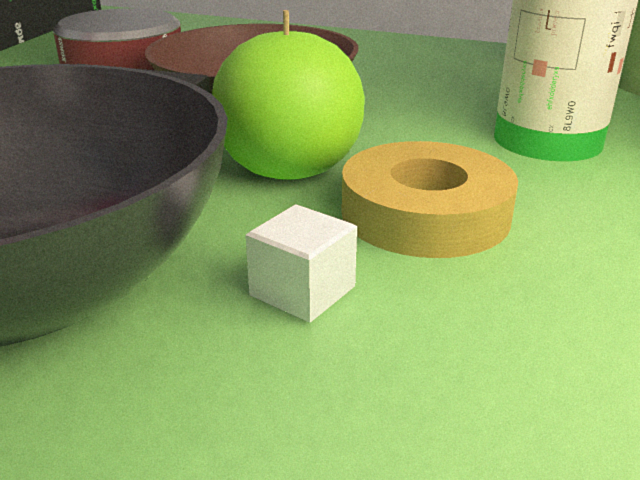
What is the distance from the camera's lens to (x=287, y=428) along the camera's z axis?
0.584ft

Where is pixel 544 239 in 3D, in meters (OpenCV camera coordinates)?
(0.090, 0.000, 0.265)

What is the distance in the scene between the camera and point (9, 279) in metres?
0.16

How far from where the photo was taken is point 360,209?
25.9 centimetres

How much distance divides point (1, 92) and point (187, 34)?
0.585 ft

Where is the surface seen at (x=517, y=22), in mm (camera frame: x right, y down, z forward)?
(95, -105, 319)

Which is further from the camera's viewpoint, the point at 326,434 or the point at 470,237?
the point at 470,237

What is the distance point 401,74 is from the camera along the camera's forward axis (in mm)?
464

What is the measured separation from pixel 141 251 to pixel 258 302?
0.186 ft

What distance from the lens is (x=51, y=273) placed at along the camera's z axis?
16.2 cm

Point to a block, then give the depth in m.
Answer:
(301, 261), 0.206 m

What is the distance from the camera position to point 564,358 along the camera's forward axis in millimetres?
203

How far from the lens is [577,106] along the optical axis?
318mm

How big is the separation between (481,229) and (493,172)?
36mm

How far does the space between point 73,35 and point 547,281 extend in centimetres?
33.9

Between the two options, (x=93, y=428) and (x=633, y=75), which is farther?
(x=633, y=75)

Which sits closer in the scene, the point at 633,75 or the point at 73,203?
the point at 73,203

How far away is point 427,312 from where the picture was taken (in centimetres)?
22.3
